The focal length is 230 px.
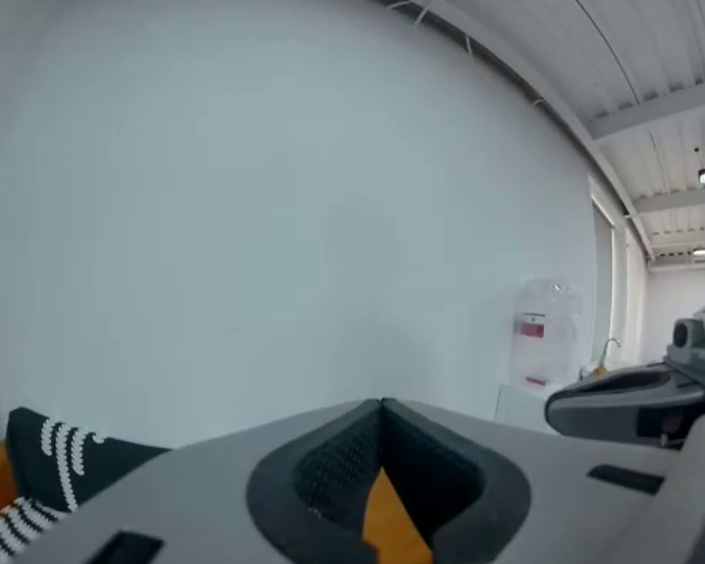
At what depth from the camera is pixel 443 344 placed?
0.780m

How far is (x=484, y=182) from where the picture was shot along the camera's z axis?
0.890 metres

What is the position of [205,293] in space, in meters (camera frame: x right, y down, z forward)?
(-0.378, 0.028, 0.554)

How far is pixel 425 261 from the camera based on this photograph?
30.28 inches

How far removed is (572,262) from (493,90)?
3.930 ft

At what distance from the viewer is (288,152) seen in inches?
25.08

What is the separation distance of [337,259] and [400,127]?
55.9 cm

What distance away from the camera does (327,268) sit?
0.662 m

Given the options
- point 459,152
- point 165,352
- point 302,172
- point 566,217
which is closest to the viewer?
point 165,352

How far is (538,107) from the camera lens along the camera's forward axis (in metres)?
1.159

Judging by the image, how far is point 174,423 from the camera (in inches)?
19.45

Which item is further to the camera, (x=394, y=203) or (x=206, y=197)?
(x=394, y=203)

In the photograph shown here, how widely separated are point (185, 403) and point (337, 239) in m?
0.620

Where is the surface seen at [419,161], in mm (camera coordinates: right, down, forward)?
(238, -445, 782)

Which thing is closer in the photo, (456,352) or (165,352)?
(165,352)

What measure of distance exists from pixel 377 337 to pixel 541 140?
1.662 meters

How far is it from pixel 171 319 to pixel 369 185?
68.5 centimetres

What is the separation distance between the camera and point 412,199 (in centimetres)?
76.4

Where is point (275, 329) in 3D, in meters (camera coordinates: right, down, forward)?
(-0.208, 0.125, 0.607)

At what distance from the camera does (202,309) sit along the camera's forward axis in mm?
549

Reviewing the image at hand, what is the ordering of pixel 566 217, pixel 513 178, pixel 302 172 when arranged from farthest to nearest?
pixel 566 217
pixel 513 178
pixel 302 172

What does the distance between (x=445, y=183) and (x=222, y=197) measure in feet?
2.496

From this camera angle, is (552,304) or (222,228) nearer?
(222,228)
